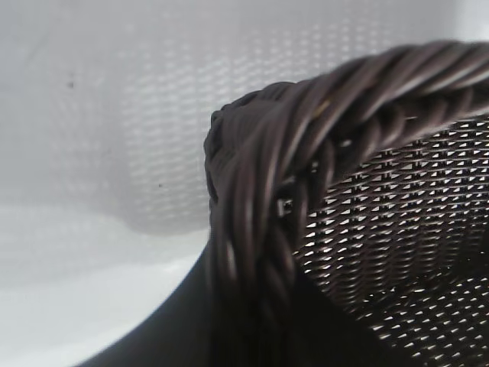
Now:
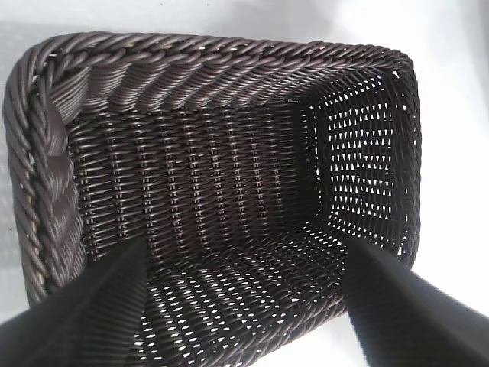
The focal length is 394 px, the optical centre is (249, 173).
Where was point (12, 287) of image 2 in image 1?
[161, 246]
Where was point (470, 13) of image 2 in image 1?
out of view
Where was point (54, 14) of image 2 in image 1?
out of view
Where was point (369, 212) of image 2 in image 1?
out of view
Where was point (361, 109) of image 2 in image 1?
out of view
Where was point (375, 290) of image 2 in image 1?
on the gripper
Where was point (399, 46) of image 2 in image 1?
out of view
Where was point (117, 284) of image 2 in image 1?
on the gripper
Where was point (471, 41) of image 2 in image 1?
out of view
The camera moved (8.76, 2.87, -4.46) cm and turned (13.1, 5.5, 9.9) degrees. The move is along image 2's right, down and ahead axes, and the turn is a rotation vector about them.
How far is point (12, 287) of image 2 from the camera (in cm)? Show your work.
Match in image 1: (161, 246)
Lens distortion: small
Corrected for the turn = (161, 246) rotated by (-13.1, -5.5, -9.9) degrees = (135, 368)
Shift in x = 135 - 12 = 123 px
Pixels from centre = 135 - 249 = -114 px
Depth = (focal length · move right - pixels from centre · move ahead) / shift = (394 · 8.76 - (-114) · (-4.46)) / 123 = (3451.44 - 508.44) / 123 = 2943 / 123 = 23.9 cm
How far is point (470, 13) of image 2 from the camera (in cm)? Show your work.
Match in image 1: out of view, so can't triangulate
Depth ≈ 51.9 cm
